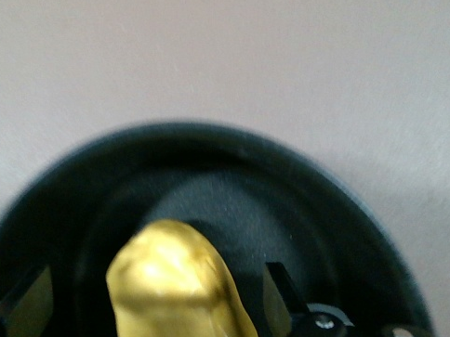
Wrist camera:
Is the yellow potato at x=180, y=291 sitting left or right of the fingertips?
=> Right.
